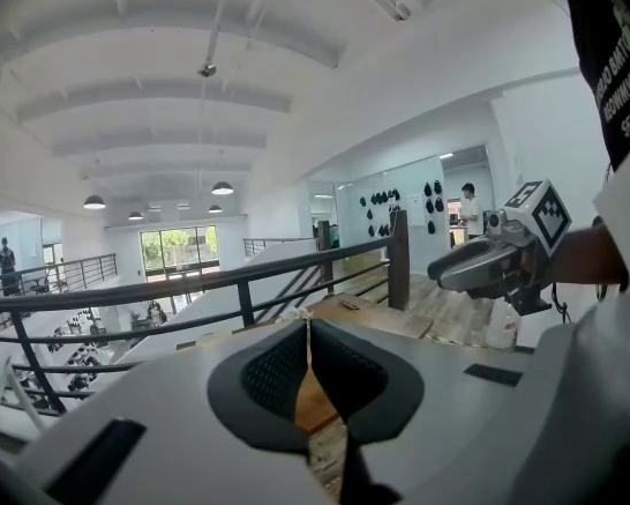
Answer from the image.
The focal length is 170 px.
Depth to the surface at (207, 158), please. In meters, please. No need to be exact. Roughly 4.09 m.
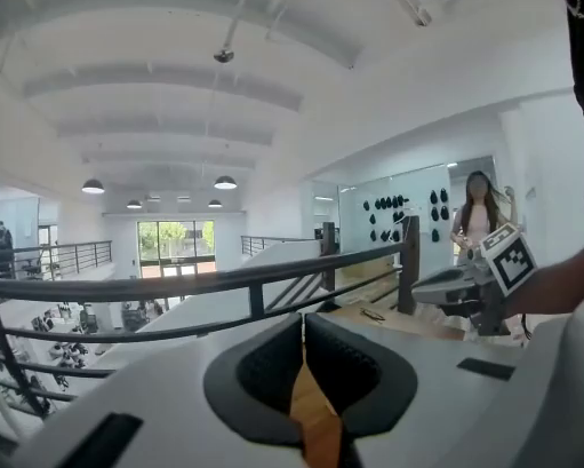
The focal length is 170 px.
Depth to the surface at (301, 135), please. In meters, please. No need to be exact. Roughly 3.19 m.
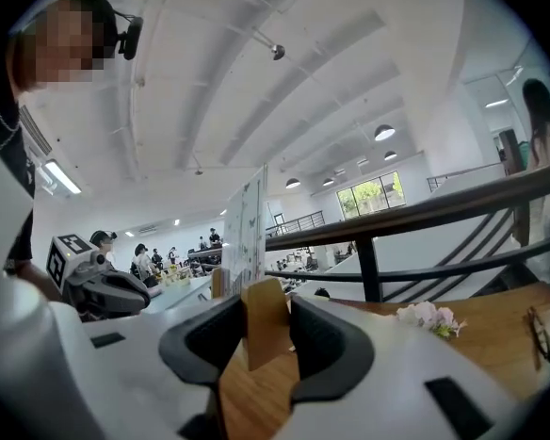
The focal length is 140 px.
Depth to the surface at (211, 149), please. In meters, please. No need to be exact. Roughly 3.68 m.
